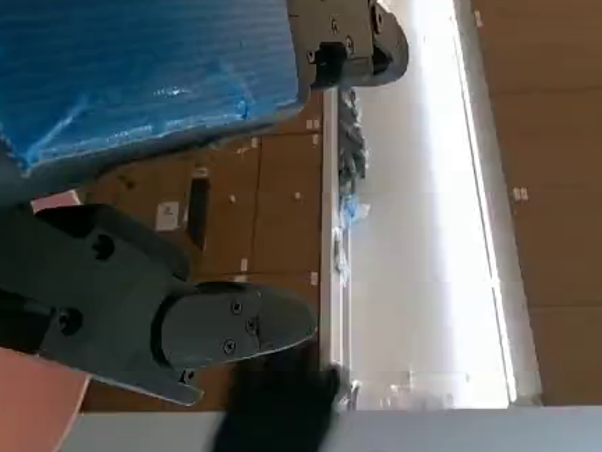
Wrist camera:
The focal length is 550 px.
The camera depth at the point at column 478, row 56 is 7.4 feet.
Of the point at column 470, row 46 and the point at column 552, row 440, the more remote from the camera is the point at column 470, row 46.
The distance from the camera to the point at column 371, row 180 is 7.8 feet.
The distance of the point at column 478, row 56 from the point at column 371, row 180 is about 2.2 feet.
The camera sees the point at column 232, row 233 at a depth of 6.9 feet.
Seen from the camera, the point at column 500, row 92 lies at a depth of 6.9 feet.
